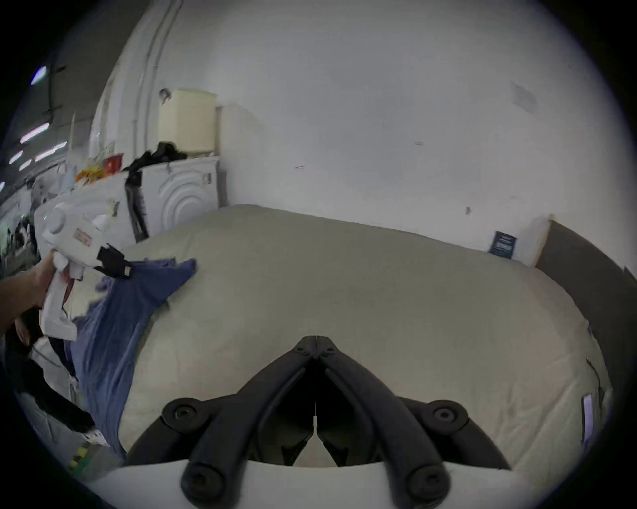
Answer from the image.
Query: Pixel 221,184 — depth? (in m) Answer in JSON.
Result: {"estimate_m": 1.293}
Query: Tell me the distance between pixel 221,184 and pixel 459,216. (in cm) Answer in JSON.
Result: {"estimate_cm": 162.3}
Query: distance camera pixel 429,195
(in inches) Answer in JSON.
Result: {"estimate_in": 32.8}
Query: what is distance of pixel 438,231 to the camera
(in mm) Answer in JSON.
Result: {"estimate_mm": 883}
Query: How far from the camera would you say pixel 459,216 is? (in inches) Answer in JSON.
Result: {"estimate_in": 31.8}
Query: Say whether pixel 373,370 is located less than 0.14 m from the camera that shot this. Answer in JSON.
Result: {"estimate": false}
